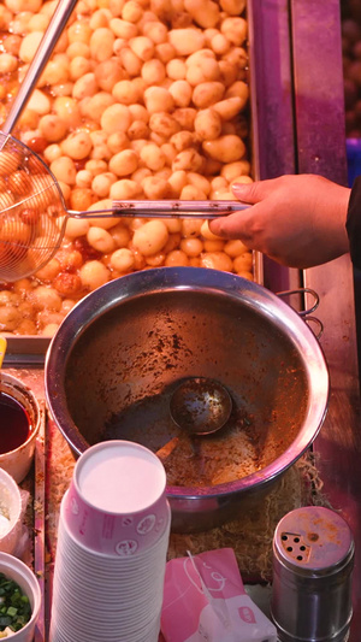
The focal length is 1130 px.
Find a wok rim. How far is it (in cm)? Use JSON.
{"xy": [218, 287], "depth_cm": 112.2}
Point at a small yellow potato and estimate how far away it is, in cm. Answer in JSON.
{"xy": [225, 148], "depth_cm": 139.5}
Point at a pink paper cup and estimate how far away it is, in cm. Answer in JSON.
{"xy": [117, 499], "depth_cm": 81.5}
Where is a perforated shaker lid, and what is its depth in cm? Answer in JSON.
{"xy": [313, 540], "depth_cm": 94.8}
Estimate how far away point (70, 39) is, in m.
1.48
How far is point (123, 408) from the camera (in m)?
1.16
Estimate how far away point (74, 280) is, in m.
1.29
